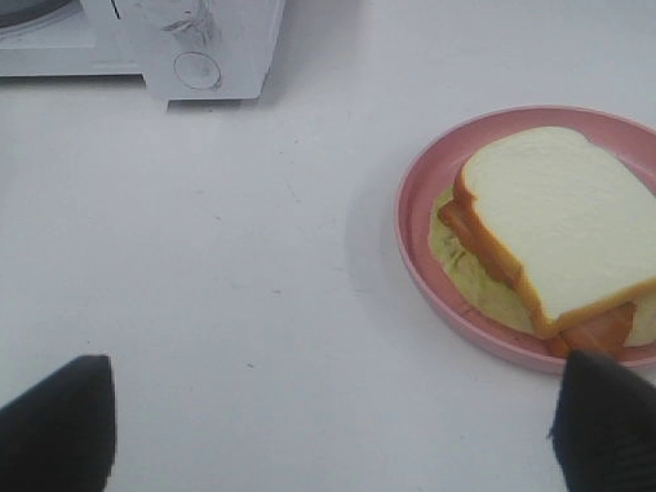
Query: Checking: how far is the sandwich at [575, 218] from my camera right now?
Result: 37.5 centimeters
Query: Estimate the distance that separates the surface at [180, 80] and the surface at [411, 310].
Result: 26.7 centimeters
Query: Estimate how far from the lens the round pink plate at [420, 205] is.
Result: 44.1 centimeters
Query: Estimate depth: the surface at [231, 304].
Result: 42.4 centimeters
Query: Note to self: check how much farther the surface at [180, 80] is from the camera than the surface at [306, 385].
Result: 13.5 centimeters
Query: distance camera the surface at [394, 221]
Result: 41.1 centimeters
